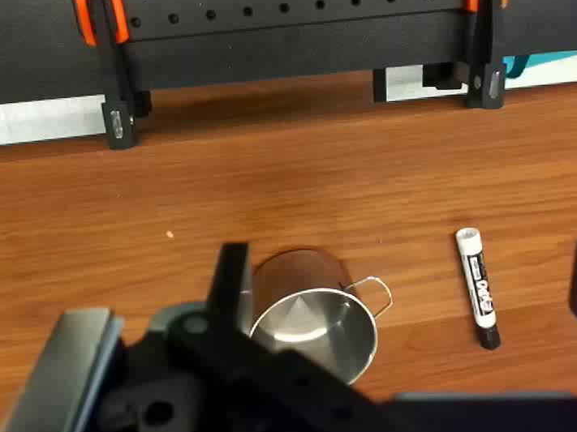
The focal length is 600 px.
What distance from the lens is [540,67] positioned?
45.54 inches

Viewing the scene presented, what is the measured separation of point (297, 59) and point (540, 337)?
34.7 centimetres

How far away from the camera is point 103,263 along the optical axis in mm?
466

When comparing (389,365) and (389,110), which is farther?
(389,365)

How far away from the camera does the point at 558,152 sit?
1.552 ft

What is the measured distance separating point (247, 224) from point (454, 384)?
10.39 inches

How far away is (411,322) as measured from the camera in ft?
1.730

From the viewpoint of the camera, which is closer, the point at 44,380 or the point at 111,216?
the point at 44,380

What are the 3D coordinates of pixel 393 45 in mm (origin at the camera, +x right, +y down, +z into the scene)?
(77, -125, 429)

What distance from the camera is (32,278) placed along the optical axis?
1.522 ft

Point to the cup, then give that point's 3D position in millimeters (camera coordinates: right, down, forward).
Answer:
(316, 312), at (24, 82, 511)

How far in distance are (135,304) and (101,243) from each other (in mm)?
59

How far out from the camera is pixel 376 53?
431mm

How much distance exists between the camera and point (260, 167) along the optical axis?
0.449 metres

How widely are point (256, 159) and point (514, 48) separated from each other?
0.706ft

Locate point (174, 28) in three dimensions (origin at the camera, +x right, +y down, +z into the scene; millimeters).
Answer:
(-78, -128, 406)

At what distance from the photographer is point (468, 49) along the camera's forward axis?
435mm

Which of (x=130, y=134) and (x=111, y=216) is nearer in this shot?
(x=130, y=134)
